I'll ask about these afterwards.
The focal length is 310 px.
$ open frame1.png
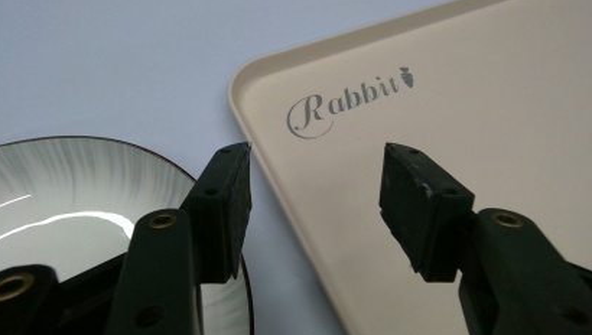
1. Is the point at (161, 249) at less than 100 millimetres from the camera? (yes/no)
yes
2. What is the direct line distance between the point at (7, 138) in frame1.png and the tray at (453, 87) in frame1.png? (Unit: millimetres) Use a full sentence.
The segment joining the point at (7, 138) in frame1.png and the tray at (453, 87) in frame1.png has a length of 283 millimetres.
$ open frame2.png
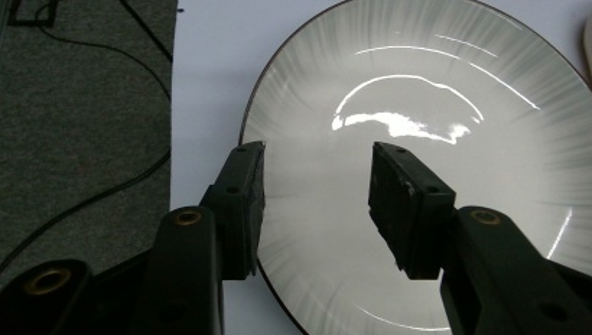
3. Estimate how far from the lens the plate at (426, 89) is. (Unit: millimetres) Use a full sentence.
From the lens, the plate at (426, 89) is about 170 millimetres away.
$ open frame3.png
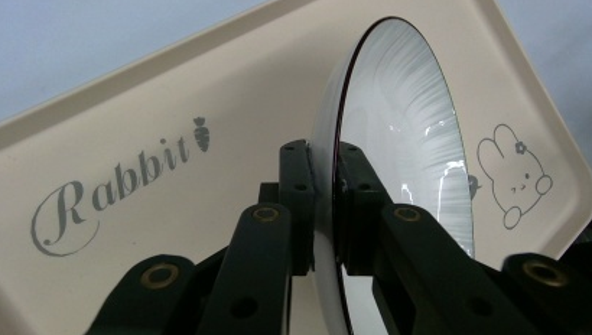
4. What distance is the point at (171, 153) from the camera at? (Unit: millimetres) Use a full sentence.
The distance from the camera to the point at (171, 153) comes out to 173 millimetres.
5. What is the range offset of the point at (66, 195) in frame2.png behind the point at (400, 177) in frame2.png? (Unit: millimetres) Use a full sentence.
From the camera, the point at (66, 195) in frame2.png is more distant than the point at (400, 177) in frame2.png by 651 millimetres.
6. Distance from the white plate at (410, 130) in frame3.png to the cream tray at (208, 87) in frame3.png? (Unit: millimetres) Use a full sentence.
The actual distance between the cream tray at (208, 87) in frame3.png and the white plate at (410, 130) in frame3.png is close to 122 millimetres.
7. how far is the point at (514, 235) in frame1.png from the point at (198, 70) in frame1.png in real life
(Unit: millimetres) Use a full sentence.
The distance of the point at (198, 70) in frame1.png from the point at (514, 235) in frame1.png is about 207 millimetres.
